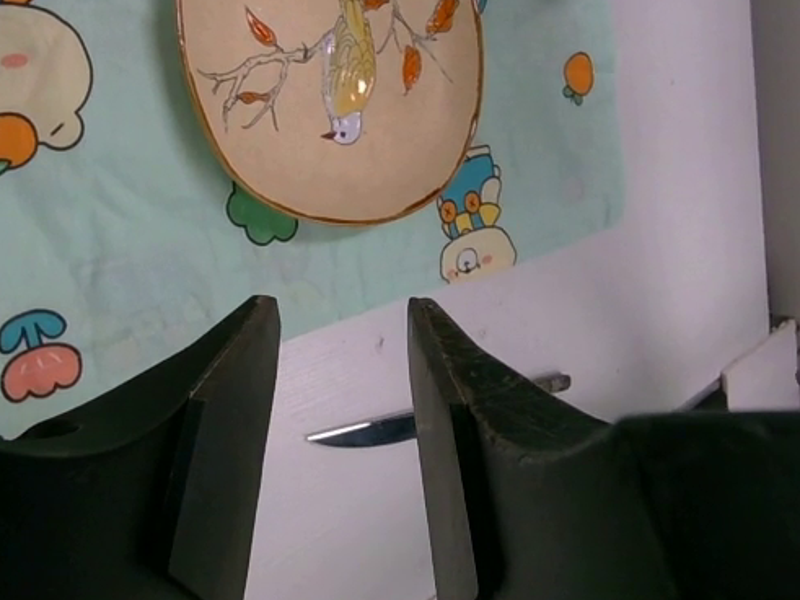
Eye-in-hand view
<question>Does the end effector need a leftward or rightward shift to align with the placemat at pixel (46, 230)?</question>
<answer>left</answer>
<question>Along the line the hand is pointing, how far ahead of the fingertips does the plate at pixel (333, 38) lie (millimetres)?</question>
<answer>221 millimetres</answer>
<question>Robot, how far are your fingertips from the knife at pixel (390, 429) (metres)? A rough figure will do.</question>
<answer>0.26 metres</answer>
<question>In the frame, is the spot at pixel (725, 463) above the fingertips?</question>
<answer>no</answer>
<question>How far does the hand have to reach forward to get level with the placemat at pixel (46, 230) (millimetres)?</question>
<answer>92 millimetres</answer>
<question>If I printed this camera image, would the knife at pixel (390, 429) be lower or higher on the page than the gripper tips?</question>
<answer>lower</answer>
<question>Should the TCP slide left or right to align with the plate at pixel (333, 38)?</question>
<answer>left</answer>
